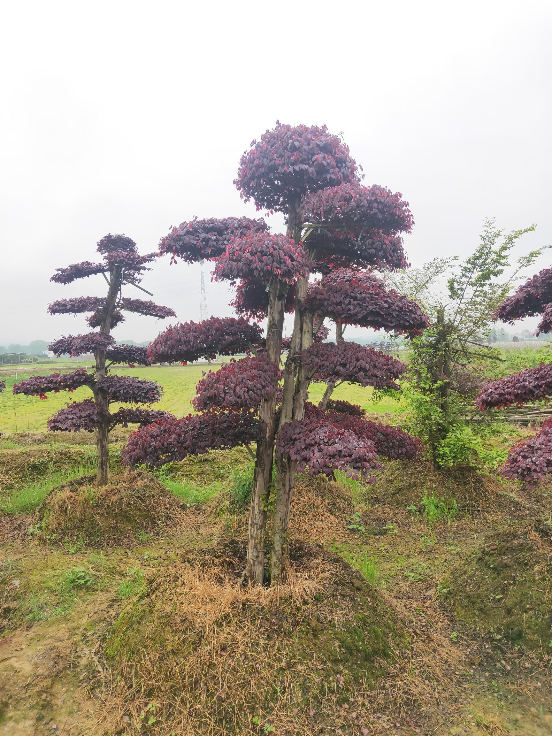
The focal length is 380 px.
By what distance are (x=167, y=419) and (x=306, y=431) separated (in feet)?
4.90

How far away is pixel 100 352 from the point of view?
7.20 m

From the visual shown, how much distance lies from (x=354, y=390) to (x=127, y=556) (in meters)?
14.9

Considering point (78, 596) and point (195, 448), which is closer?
point (195, 448)

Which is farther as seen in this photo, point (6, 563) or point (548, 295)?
point (6, 563)

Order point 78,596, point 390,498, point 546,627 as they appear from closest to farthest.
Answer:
point 546,627 < point 78,596 < point 390,498

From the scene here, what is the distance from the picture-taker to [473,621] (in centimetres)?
409

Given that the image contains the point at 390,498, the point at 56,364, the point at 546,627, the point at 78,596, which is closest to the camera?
the point at 546,627

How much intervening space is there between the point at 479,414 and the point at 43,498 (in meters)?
8.94

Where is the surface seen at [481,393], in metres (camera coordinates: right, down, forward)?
(2.30, 0.28, 4.28)

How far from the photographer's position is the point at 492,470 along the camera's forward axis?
8.68m

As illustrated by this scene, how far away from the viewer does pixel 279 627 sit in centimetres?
338

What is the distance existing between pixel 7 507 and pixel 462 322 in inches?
385

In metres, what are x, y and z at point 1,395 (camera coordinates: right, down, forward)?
(-10.33, 1.04, 14.40)

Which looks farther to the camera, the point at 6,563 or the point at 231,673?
the point at 6,563

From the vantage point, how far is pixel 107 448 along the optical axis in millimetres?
7250

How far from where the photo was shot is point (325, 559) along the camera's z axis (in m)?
4.32

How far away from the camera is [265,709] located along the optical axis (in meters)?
2.93

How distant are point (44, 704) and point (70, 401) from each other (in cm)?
1391

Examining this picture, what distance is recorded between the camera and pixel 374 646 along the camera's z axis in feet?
11.2

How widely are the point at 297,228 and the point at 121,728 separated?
4.54m

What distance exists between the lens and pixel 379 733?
282 centimetres

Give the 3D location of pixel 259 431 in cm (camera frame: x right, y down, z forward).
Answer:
(-17, 65, 392)
